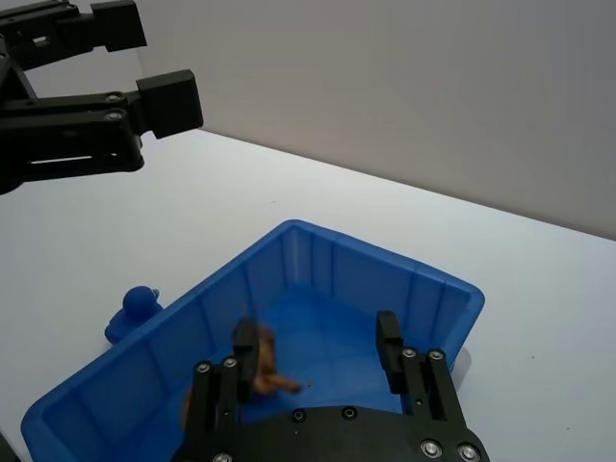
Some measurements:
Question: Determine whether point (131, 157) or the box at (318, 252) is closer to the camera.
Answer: It looks like point (131, 157) is nearer.

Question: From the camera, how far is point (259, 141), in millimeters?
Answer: The depth is 677 millimeters.

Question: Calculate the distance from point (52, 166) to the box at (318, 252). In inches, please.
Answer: They're about 9.7 inches apart.

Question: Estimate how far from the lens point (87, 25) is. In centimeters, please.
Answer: Close to 16.5 centimeters.

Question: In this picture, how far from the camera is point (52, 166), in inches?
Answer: It's about 4.6 inches away.

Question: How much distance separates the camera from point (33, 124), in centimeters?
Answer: Close to 11.1 centimeters.

